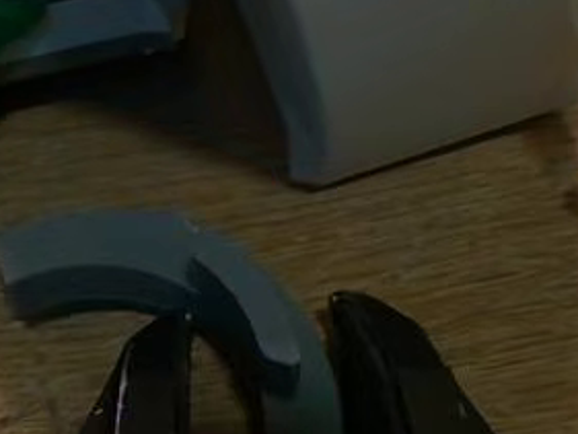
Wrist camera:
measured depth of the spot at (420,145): 125 millimeters
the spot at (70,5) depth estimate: 130 millimeters
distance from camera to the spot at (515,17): 108 millimeters
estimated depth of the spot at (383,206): 126 millimeters
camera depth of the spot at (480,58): 113 millimeters
